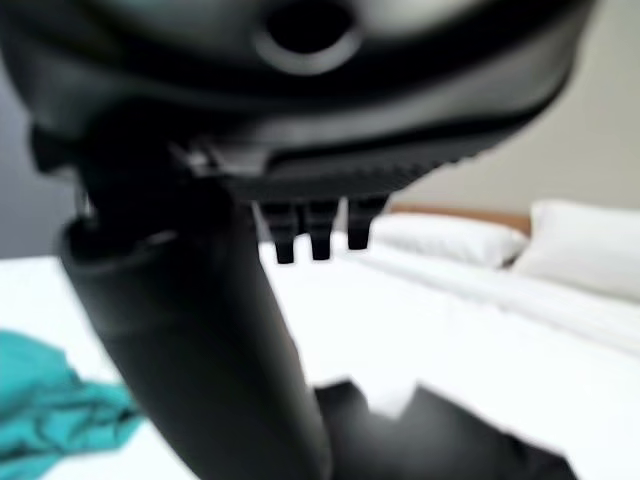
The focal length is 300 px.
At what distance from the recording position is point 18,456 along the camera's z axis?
25.6 cm

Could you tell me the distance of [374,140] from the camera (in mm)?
62

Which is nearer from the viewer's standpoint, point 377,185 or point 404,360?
point 377,185

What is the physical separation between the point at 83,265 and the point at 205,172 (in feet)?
0.11

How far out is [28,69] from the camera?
46 mm

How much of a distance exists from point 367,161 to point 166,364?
6.9 cm

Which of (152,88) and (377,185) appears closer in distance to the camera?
(152,88)

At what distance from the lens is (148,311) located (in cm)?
6.9

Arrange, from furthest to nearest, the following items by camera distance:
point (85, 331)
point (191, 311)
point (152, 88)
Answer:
point (85, 331) > point (191, 311) > point (152, 88)

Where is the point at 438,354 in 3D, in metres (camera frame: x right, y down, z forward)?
(0.179, 0.157, 0.457)

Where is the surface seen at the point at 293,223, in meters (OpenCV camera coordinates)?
(-0.011, -0.011, 0.120)

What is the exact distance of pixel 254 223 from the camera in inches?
3.54

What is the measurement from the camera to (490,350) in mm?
471

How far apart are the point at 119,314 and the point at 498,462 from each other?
293mm

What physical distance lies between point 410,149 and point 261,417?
84 mm

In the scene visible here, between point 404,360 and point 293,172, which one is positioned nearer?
point 293,172

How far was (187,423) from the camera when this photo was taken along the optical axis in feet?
0.27

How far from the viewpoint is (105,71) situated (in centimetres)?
4.7

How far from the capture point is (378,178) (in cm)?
7.7

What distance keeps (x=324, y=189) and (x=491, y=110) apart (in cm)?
4.0

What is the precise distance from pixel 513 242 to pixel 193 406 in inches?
44.97

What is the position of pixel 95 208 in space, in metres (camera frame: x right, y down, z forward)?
(-0.048, -0.009, 0.065)

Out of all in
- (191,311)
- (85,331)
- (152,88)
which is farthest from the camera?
(85,331)
